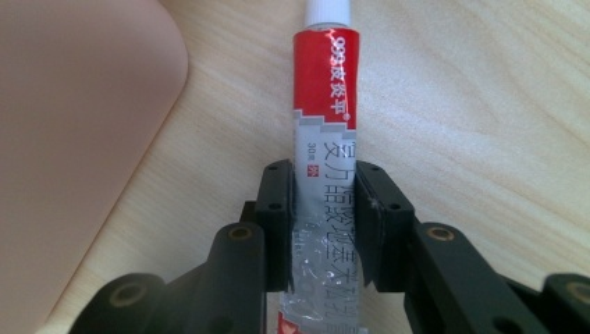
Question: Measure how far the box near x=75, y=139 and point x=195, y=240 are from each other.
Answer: ~58 millimeters

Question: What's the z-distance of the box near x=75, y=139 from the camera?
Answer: ~80 millimeters

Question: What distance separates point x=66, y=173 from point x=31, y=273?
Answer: ~43 millimeters

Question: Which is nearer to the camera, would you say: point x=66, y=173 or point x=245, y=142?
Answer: point x=66, y=173

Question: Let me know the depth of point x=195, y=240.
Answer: ~122 millimeters

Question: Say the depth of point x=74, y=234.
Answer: ~108 millimeters

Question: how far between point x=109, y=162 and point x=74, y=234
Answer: ~33 millimeters

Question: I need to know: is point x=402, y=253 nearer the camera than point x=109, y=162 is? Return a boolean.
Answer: true

